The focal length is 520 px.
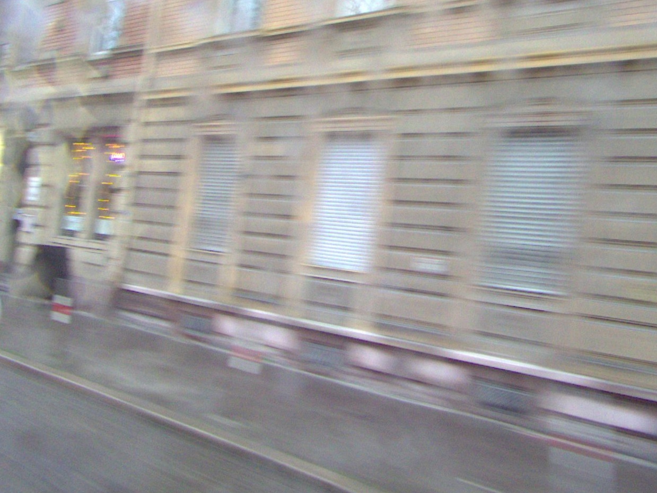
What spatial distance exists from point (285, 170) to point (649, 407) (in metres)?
5.62

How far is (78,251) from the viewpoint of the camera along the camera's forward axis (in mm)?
11230

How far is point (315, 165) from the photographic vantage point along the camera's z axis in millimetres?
7901

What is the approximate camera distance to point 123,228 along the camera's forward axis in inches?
392

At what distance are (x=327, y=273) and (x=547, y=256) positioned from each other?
9.96ft

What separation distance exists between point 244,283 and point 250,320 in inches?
22.4

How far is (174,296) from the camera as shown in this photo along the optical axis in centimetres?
909

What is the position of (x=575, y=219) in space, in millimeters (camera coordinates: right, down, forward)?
(2787, -285, 5818)

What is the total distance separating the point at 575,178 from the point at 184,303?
20.9 ft

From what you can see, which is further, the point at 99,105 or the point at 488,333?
the point at 99,105

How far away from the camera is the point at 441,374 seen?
6412mm

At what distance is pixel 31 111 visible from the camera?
12361 mm

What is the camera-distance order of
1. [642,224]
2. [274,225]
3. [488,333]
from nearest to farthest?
[642,224] < [488,333] < [274,225]

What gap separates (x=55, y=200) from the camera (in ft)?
38.8

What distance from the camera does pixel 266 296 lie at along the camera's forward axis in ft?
26.6

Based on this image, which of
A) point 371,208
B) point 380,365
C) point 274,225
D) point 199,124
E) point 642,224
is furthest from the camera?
point 199,124

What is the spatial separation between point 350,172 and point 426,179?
4.39ft

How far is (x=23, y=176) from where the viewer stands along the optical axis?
13217 mm

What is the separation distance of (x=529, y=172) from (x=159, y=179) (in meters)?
6.42

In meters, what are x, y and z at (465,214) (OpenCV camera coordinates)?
(1.72, -0.38, 6.53)

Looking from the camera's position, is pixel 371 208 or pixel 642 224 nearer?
pixel 642 224

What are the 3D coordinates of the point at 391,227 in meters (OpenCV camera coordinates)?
(0.86, -0.25, 7.08)

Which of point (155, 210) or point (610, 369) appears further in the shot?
point (155, 210)
